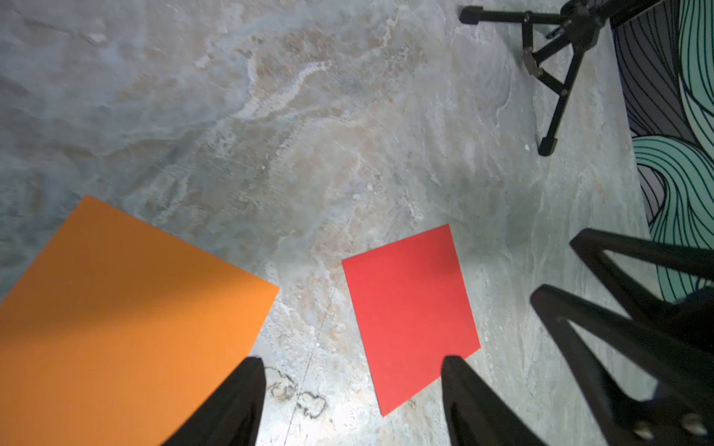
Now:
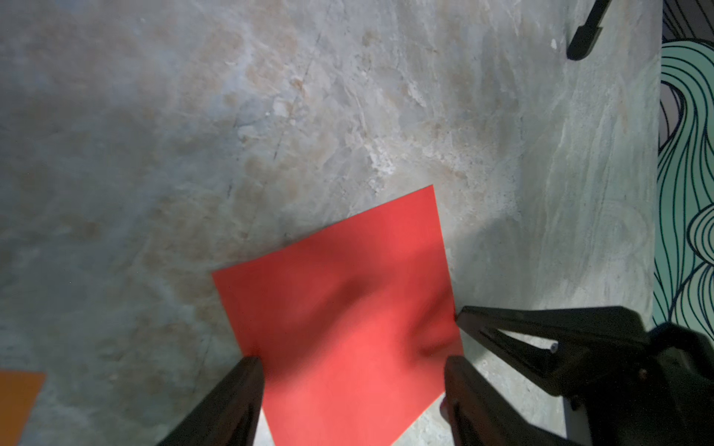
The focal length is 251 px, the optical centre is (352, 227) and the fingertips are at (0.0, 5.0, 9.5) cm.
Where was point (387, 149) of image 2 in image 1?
[419, 207]
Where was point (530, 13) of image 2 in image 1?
[507, 132]
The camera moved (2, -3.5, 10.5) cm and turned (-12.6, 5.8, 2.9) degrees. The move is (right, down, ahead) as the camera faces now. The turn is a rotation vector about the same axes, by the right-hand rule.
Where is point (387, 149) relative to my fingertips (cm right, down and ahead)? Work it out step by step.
In image 1: (419, 207)
Lens distortion: small
With the camera's turn undone = (419, 207) rotated by (12.6, -5.8, -2.9) degrees = (392, 148)
Shift in x = 392 - 387 = 5 px, too small to triangulate
Depth by eye: about 12.6 cm
Right of the camera: about 1.8 cm
Down from the camera: about -3.7 cm
From the fingertips = (right, down, depth) - fingertips = (1.8, -3.7, 12.6) - (0.0, 5.0, 9.5) = (1.8, -8.7, 3.1) cm
Between the fingers? no
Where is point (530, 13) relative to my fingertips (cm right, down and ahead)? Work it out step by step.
In image 1: (507, 132)
Lens distortion: small
With the camera's turn undone = (507, 132) rotated by (12.6, -5.8, -2.9) degrees = (483, 62)
Shift in y = 62 - 13 = 49 px
Pixels from centre = 62 - 227 = -165 px
Depth = (focal length * move down - pixels from centre * move ahead) / shift = (251 * (-3.5) - (-165) * 10.5) / 49 = (-878.5 - (-1732.5)) / 49 = 854 / 49 = 17.4 cm
Right of the camera: about 12.4 cm
Down from the camera: about -14.0 cm
From the fingertips = (right, down, depth) - fingertips = (12.4, -14.0, 17.4) - (0.0, 5.0, 9.5) = (12.4, -19.0, 7.9) cm
Between the fingers? no
